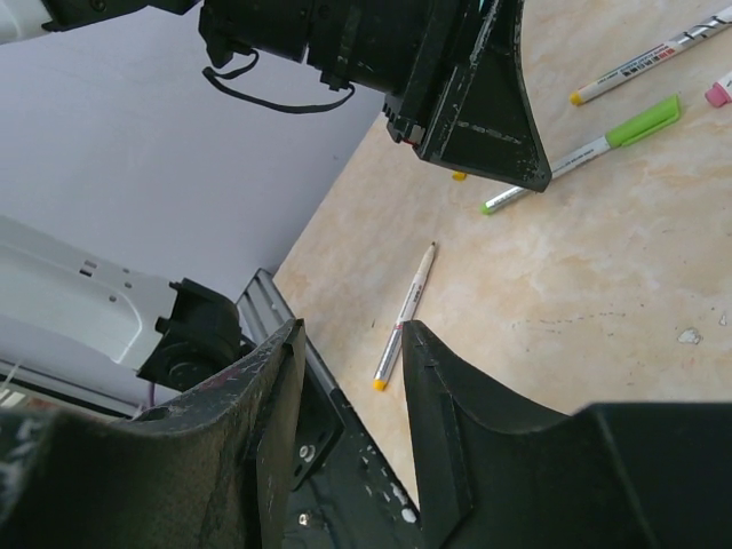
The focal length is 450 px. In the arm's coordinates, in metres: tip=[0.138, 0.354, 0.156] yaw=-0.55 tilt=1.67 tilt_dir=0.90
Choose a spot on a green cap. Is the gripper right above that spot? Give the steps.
Green cap: at (661, 114)
Going straight down, the gripper lands at: (576, 472)
Gap right in the picture ≈ 0.132 m
Gap up in the picture ≈ 0.161 m
Picture right, in the arm's axes = (cos(yaw), sin(yaw)) = (cos(-0.55), sin(-0.55)) = (0.853, -0.523)
Picture up, in the arm's axes = (-sin(yaw), cos(yaw)) = (0.523, 0.853)
Move = gap right × picture right + gap up × picture up = 0.132 × (0.853, -0.523) + 0.161 × (0.523, 0.853) = (0.197, 0.068) m
Goal = tip + move = (0.138, 0.354) + (0.197, 0.068) = (0.335, 0.422) m
Distance to move = √(0.197² + 0.068²) = 0.208 m
Lined up (within 0.02 m)? 0.208 ≥ 0.02, so no
